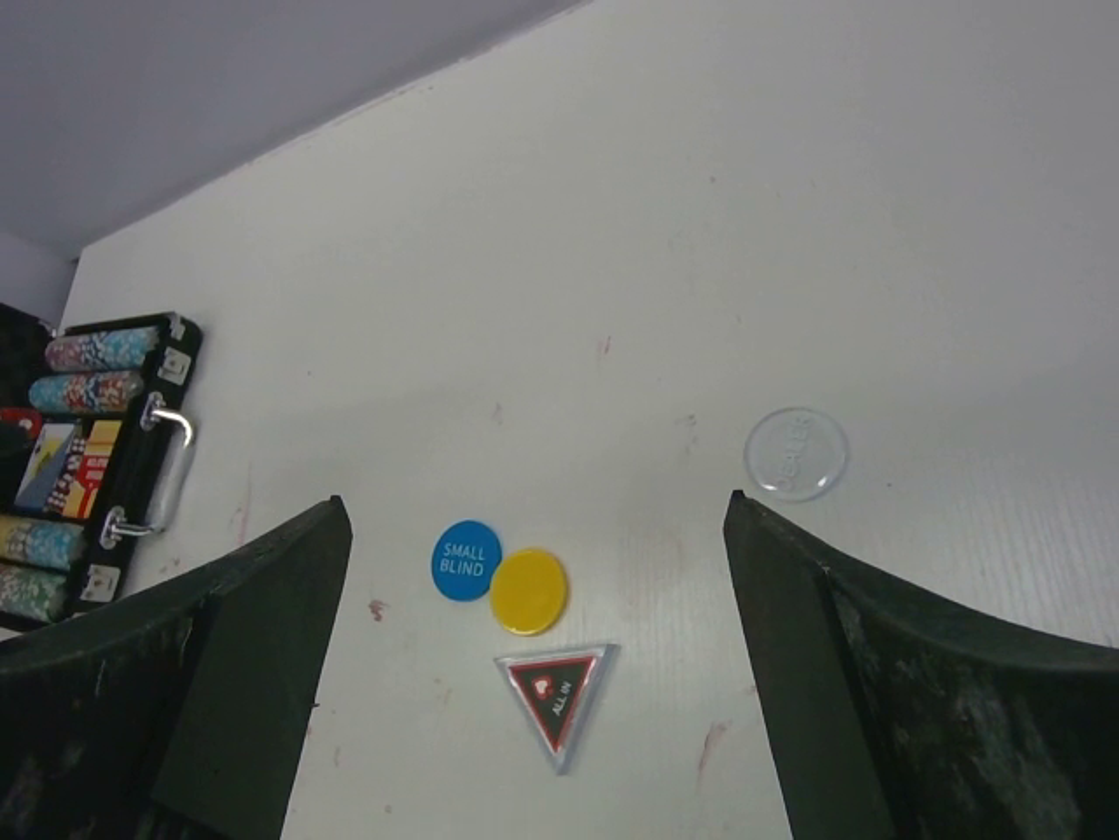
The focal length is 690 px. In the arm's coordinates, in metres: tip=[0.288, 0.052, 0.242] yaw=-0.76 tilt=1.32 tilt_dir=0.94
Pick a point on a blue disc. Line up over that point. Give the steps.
Blue disc: pixel (467, 550)
Where the gripper would land: (771, 630)
Gap right in the picture ≈ -0.178 m
Gap up in the picture ≈ 0.061 m
Picture right, in the arm's axes = (cos(yaw), sin(yaw)) = (cos(-0.76), sin(-0.76)) = (0.725, -0.689)
Picture up, in the arm's axes = (-sin(yaw), cos(yaw)) = (0.689, 0.725)
Move = gap right × picture right + gap up × picture up = -0.178 × (0.725, -0.689) + 0.061 × (0.689, 0.725) = (-0.087, 0.167) m
New position = tip + move = (0.288, 0.052) + (-0.087, 0.167) = (0.201, 0.219) m
Distance to move = √((-0.087)² + 0.167²) = 0.188 m
Lined up to begin with (within 0.02 m)? 0.188 ≥ 0.02, so no
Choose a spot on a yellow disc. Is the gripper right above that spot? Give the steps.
Yellow disc: pixel (530, 578)
Where the gripper would land: (771, 630)
Gap right in the picture ≈ -0.133 m
Gap up in the picture ≈ 0.039 m
Picture right, in the arm's axes = (cos(yaw), sin(yaw)) = (cos(-0.76), sin(-0.76)) = (0.725, -0.689)
Picture up, in the arm's axes = (-sin(yaw), cos(yaw)) = (0.689, 0.725)
Move = gap right × picture right + gap up × picture up = -0.133 × (0.725, -0.689) + 0.039 × (0.689, 0.725) = (-0.070, 0.120) m
New position = tip + move = (0.288, 0.052) + (-0.070, 0.120) = (0.218, 0.172) m
Distance to move = √((-0.070)² + 0.120²) = 0.139 m
Lined up (within 0.02 m)? 0.139 ≥ 0.02, so no
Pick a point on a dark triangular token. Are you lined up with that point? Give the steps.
Dark triangular token: pixel (553, 683)
Where the gripper would land: (771, 630)
Gap right in the picture ≈ -0.117 m
Gap up in the picture ≈ -0.020 m
Picture right, in the arm's axes = (cos(yaw), sin(yaw)) = (cos(-0.76), sin(-0.76)) = (0.725, -0.689)
Picture up, in the arm's axes = (-sin(yaw), cos(yaw)) = (0.689, 0.725)
Move = gap right × picture right + gap up × picture up = -0.117 × (0.725, -0.689) + (-0.020) × (0.689, 0.725) = (-0.099, 0.066) m
New position = tip + move = (0.288, 0.052) + (-0.099, 0.066) = (0.189, 0.118) m
Distance to move = √((-0.099)² + 0.066²) = 0.119 m
Lined up (within 0.02 m)? 0.119 ≥ 0.02, so no
